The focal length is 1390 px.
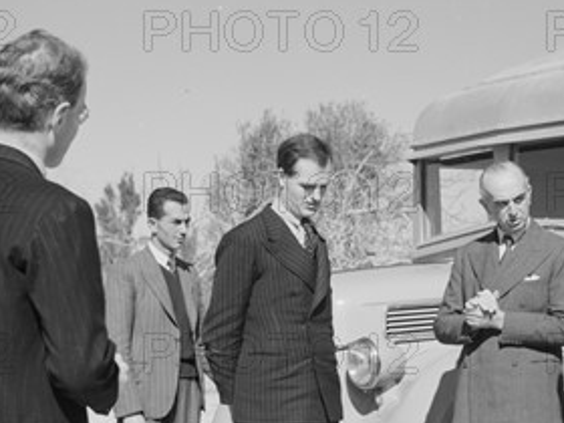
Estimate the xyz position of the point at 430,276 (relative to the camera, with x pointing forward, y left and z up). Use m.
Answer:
(6.78, -0.72, -0.32)

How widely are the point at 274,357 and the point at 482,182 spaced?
116 centimetres

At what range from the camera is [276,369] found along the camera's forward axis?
17.0ft

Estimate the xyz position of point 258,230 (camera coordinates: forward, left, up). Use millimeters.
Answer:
(5308, 88, -73)

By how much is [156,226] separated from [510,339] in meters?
2.00

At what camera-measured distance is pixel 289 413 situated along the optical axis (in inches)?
202

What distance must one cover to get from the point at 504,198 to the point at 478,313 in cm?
48

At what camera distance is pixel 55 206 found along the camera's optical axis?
8.79 ft

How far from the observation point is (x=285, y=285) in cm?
527

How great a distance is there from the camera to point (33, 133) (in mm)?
2832

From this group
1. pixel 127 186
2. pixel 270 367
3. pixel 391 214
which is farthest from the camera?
pixel 127 186

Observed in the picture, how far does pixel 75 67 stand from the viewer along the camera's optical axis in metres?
2.83

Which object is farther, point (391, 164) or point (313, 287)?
point (391, 164)

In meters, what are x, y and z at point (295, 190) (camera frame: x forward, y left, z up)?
(5.33, -0.05, 0.08)

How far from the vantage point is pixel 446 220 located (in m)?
7.70

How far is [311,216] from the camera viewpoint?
214 inches

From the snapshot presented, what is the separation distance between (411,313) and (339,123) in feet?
72.8

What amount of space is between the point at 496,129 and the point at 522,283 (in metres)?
1.78

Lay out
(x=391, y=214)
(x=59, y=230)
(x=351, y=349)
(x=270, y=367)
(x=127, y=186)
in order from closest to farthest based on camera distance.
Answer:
(x=59, y=230) < (x=270, y=367) < (x=351, y=349) < (x=391, y=214) < (x=127, y=186)

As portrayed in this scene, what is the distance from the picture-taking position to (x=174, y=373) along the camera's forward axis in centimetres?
640

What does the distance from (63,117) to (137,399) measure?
10.9ft

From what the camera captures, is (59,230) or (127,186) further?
(127,186)

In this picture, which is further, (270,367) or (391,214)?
(391,214)
